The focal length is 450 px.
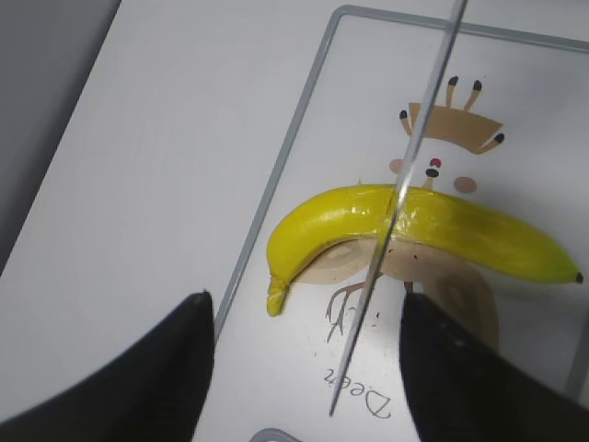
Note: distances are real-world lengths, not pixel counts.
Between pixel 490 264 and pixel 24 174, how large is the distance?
1.341 ft

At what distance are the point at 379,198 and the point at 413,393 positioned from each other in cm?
20.8

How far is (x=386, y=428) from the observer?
0.063 meters

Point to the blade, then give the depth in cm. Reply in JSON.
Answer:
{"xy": [396, 203], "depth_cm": 27.2}

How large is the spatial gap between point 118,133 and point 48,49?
98 mm

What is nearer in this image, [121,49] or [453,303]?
[453,303]

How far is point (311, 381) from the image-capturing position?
1.004 feet

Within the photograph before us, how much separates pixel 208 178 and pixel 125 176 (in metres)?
0.083

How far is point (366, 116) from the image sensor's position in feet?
1.057

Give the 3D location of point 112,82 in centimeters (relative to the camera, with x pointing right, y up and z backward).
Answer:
(-16.8, 11.5, -41.7)

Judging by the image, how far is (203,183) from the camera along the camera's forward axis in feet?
1.201

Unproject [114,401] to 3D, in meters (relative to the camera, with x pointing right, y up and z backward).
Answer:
(-0.027, -0.029, -0.068)

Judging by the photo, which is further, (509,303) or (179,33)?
(179,33)

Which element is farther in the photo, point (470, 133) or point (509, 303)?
point (470, 133)

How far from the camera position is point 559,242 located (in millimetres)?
269

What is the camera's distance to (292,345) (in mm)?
314

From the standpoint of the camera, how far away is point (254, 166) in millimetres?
352

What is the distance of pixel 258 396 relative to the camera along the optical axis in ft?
0.237
